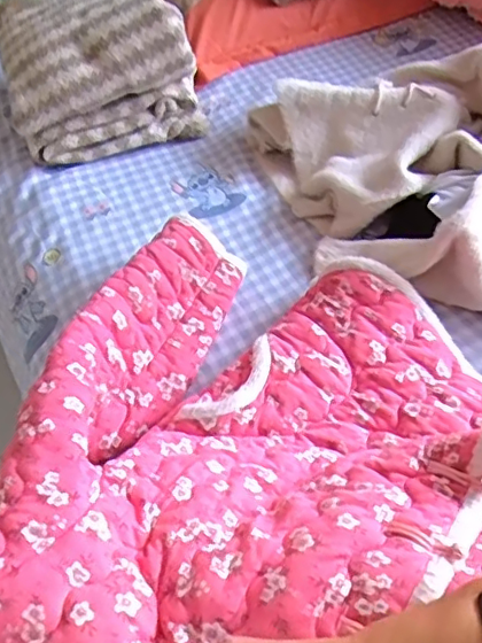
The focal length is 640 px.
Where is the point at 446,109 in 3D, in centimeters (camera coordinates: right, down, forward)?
(28.1, -28.9, 85.0)

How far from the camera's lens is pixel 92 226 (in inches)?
33.41

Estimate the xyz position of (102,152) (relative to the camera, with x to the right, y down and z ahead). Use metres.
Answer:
(-0.200, -0.246, 0.930)

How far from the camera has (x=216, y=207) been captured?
0.861 m

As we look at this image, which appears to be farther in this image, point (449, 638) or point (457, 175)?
point (457, 175)

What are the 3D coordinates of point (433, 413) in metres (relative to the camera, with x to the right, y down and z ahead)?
(0.182, 0.087, 0.601)

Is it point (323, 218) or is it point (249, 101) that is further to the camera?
point (249, 101)

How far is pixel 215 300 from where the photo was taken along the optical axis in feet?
2.361

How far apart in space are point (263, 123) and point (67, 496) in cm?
60.3

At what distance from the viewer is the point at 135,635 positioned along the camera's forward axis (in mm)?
431

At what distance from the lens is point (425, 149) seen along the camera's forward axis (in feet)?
2.614

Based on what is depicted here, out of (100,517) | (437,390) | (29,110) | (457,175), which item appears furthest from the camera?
(29,110)

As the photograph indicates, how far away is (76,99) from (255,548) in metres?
0.654

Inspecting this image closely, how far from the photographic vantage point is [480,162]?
0.772 m

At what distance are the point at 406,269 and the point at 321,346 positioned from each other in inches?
5.60

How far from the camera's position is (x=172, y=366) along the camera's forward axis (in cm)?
67.8

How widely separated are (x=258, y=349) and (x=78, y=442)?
0.210 meters

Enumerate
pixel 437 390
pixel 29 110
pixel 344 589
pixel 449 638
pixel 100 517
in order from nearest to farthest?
pixel 449 638 → pixel 344 589 → pixel 100 517 → pixel 437 390 → pixel 29 110

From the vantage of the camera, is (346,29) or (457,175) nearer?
(457,175)

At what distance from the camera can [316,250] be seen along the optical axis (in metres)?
0.780

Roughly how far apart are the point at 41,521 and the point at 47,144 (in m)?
0.600

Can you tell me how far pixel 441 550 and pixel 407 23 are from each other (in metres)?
1.031

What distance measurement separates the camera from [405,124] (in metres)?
0.860
